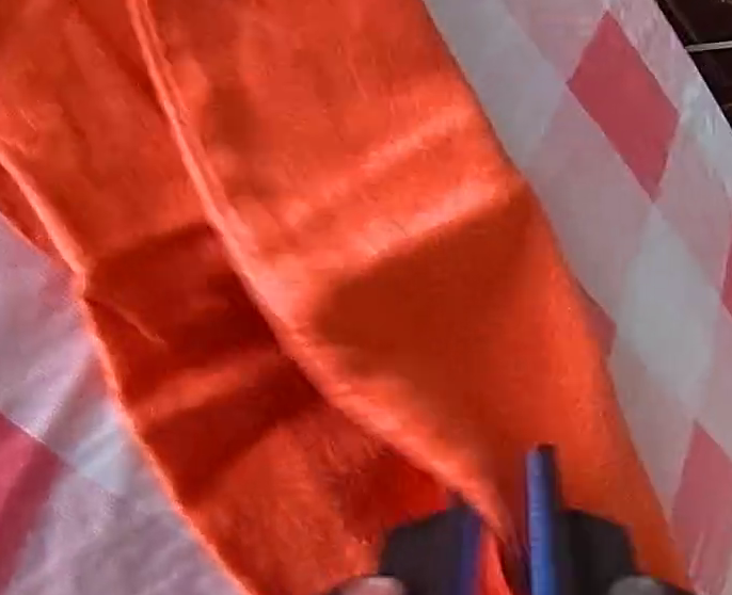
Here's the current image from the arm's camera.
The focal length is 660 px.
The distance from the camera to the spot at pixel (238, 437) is 121mm.
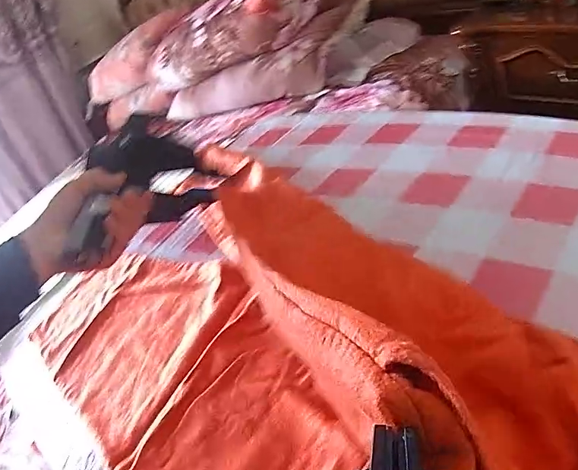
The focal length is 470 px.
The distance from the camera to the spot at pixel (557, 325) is 271mm.
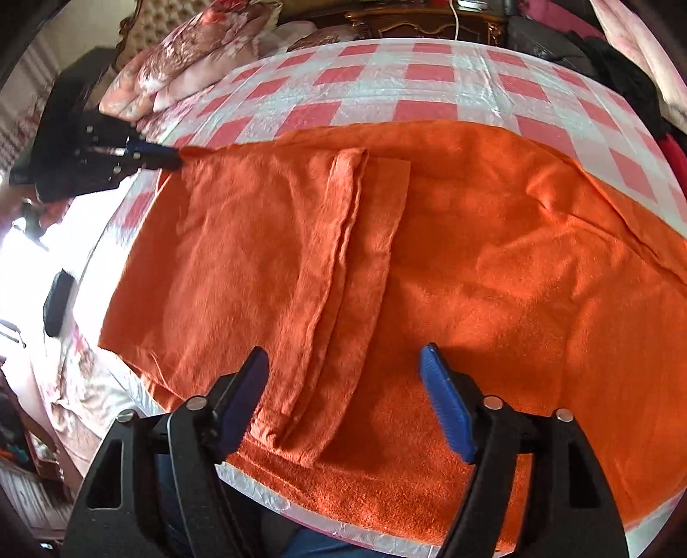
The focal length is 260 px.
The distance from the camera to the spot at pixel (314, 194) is 161mm.
